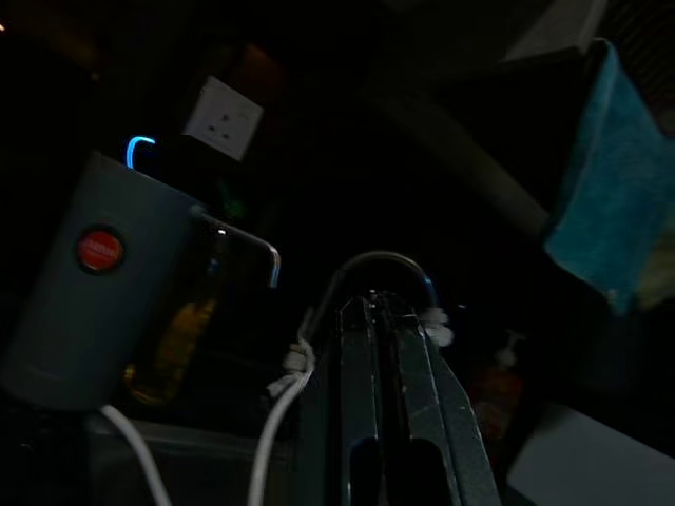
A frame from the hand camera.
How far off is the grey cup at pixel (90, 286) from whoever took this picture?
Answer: about 40.3 cm
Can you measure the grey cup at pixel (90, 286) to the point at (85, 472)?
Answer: about 16.2 cm
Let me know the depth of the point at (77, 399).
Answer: about 41.5 cm
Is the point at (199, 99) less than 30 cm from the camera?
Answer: no
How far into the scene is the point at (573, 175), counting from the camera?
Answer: about 40.9 cm
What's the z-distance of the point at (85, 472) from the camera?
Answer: about 35.2 cm
